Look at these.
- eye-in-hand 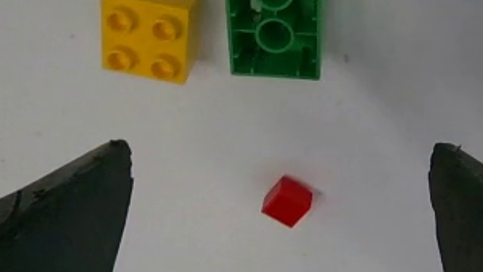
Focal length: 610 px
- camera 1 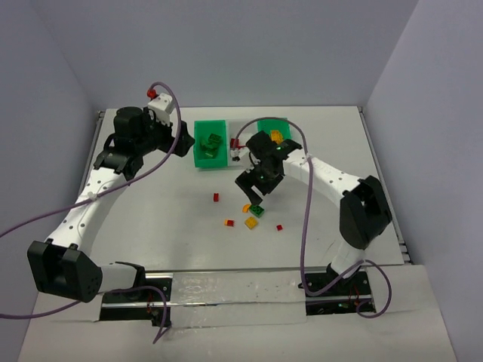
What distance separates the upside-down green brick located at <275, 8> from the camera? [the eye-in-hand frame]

around 20.0 cm

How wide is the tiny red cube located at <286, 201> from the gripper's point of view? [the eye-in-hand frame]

around 1.9 cm

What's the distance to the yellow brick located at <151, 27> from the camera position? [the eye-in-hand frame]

around 21.1 cm

